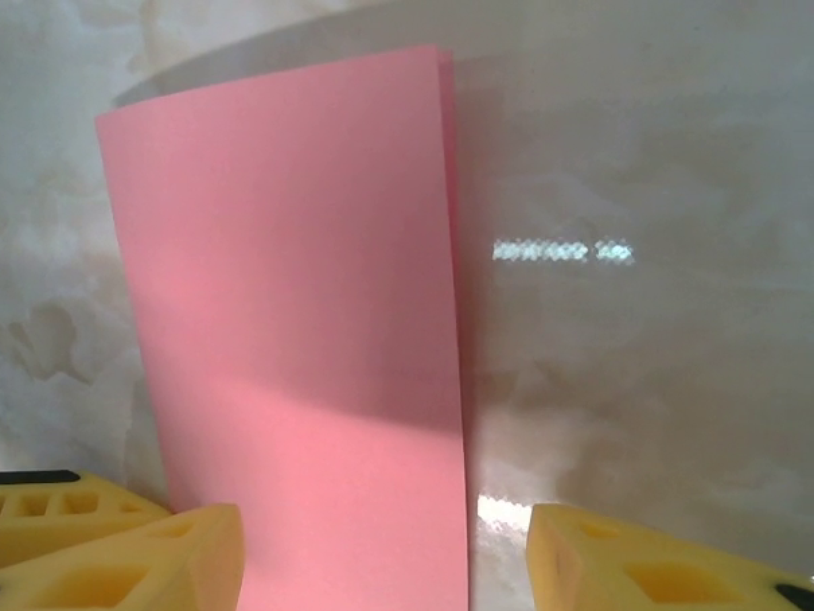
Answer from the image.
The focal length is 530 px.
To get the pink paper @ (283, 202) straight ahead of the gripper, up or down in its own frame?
up
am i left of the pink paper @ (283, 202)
No
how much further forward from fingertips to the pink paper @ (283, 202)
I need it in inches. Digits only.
1.7
